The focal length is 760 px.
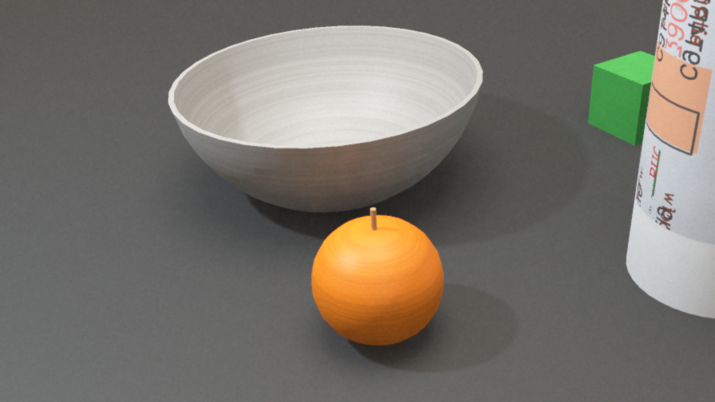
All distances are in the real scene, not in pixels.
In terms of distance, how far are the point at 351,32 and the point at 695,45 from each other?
0.270 meters

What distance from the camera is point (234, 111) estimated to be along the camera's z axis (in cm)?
50.4

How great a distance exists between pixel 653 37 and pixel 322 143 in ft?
1.092

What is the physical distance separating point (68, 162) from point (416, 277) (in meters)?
0.313

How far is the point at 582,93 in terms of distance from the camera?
0.572 metres

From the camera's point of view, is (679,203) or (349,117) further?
(349,117)

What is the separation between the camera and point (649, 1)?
2.448ft

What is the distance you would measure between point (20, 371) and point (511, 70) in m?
0.430

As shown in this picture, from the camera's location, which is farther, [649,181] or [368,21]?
[368,21]

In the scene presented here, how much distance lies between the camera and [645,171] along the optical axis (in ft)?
1.150

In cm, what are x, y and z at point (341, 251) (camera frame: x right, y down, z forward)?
(-0.7, 2.2, 32.7)

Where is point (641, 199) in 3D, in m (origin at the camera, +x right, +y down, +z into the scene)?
(0.133, -0.001, 0.358)

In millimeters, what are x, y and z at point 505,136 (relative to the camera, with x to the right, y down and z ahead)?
(101, -44, 520)

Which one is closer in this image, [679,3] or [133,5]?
[679,3]

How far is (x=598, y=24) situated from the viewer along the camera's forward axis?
701mm

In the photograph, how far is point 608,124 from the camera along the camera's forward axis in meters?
0.512

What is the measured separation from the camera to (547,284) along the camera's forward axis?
380 millimetres

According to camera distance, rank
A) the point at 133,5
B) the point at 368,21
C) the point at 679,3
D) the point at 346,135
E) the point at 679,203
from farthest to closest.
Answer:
1. the point at 133,5
2. the point at 368,21
3. the point at 346,135
4. the point at 679,203
5. the point at 679,3

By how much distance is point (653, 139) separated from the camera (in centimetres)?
33.8

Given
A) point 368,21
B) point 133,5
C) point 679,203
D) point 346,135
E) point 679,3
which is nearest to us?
point 679,3

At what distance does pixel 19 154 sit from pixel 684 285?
0.443m

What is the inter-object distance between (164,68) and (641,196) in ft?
1.491

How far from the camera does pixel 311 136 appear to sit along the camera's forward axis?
523mm
